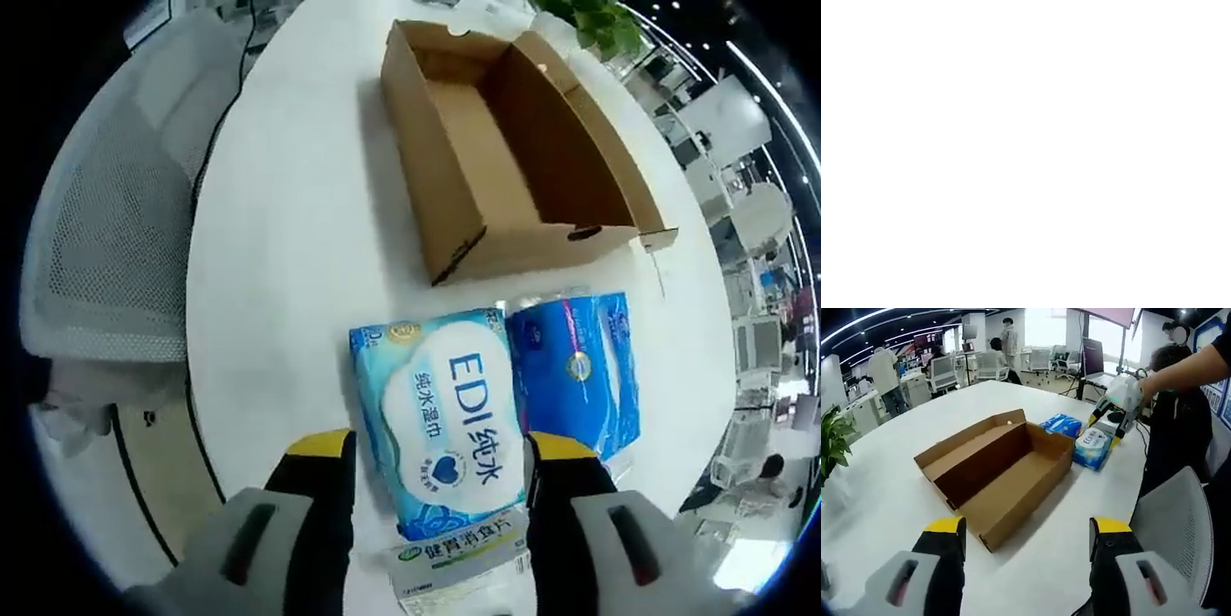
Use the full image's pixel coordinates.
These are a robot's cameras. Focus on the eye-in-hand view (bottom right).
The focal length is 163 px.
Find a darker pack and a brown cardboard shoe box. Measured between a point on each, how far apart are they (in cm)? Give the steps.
Darker pack: pixel (1063, 424), depth: about 49.5 cm
Brown cardboard shoe box: pixel (1000, 465), depth: about 41.3 cm
Gap across the image: about 21.7 cm
Depth gap = 49.5 - 41.3 = 8.2 cm
Total distance = sqrt(gap across the image^2 + depth gap^2) = sqrt(21.7^2 + 8.2^2) = 23.2 cm
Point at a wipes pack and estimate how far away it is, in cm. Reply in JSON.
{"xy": [1092, 448], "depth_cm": 40.1}
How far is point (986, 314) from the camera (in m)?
4.85
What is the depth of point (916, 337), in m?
2.03
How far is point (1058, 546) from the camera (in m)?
0.26
